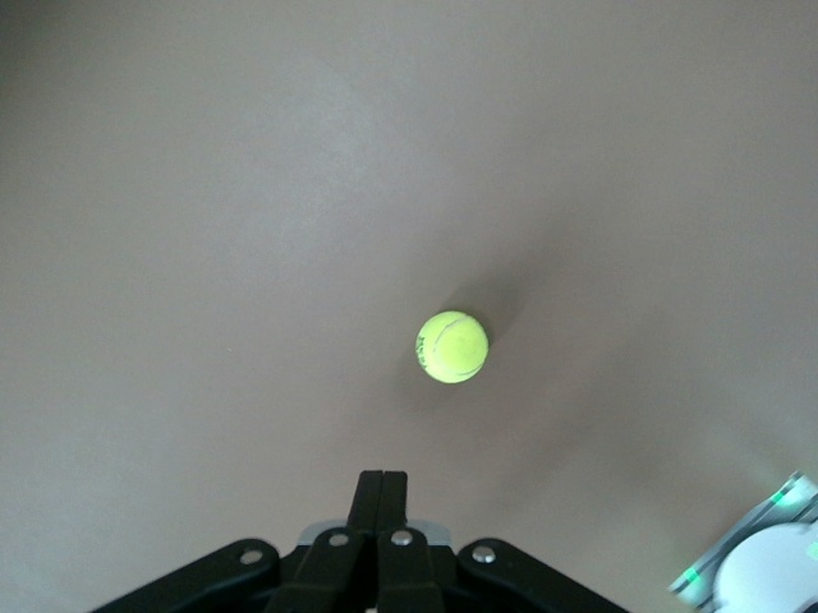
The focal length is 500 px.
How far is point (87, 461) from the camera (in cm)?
51.7
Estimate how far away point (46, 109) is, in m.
0.439
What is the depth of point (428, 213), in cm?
47.2
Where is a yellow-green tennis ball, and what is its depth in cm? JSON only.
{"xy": [453, 341], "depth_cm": 43.5}
